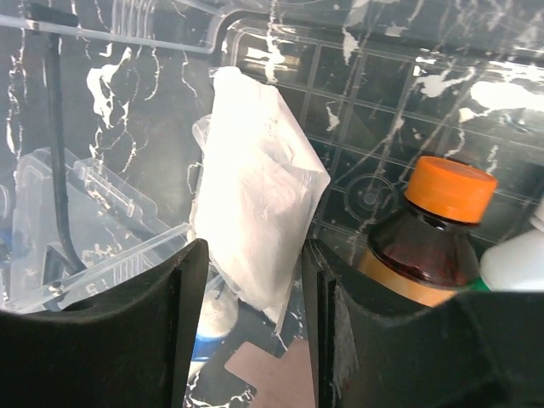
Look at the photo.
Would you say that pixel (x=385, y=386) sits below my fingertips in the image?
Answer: Yes
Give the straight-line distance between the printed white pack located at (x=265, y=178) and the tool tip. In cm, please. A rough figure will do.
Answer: Approximately 3 cm
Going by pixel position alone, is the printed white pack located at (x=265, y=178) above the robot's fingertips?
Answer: Yes
